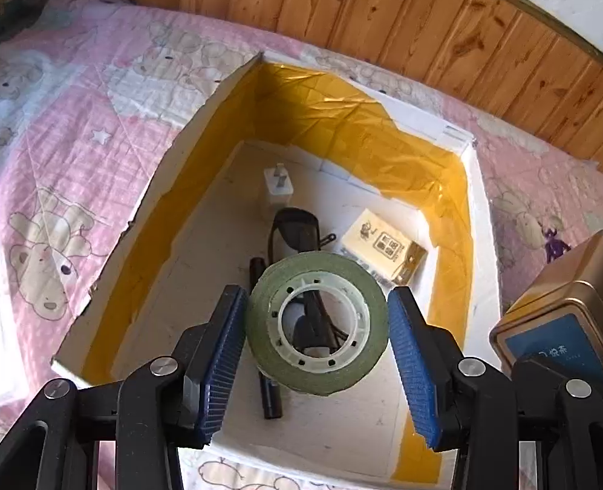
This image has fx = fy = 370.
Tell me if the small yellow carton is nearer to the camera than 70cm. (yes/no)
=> Yes
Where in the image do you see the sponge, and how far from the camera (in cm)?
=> I don't see the sponge anywhere in the frame.
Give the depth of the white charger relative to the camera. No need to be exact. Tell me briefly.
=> Approximately 31cm.
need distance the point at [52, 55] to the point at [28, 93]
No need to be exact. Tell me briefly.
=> Roughly 9cm.
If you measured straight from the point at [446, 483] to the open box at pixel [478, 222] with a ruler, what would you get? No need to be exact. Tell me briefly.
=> 19cm
